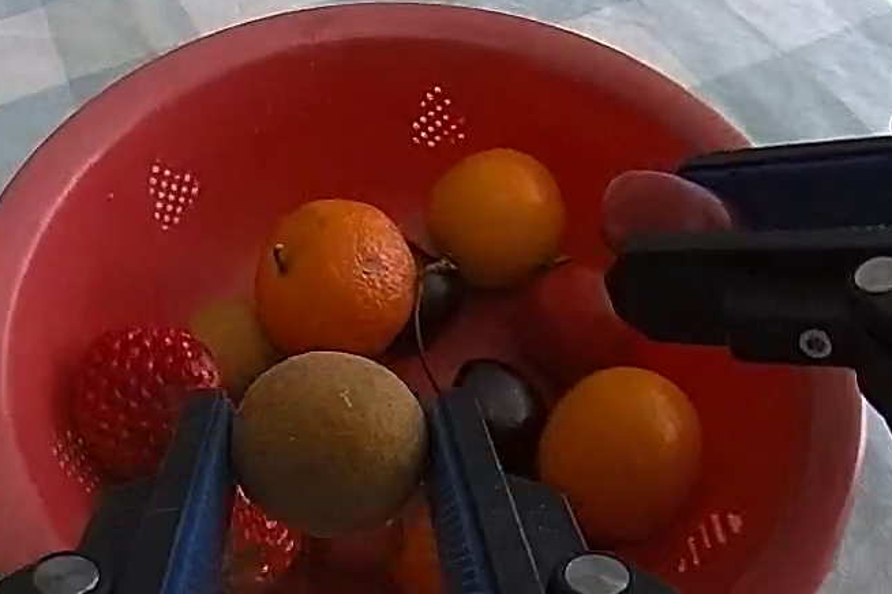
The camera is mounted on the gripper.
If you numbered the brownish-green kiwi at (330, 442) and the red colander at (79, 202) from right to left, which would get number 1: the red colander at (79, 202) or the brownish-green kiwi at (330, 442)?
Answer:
the brownish-green kiwi
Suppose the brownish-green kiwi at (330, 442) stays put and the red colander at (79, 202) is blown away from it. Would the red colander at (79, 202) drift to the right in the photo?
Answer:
no
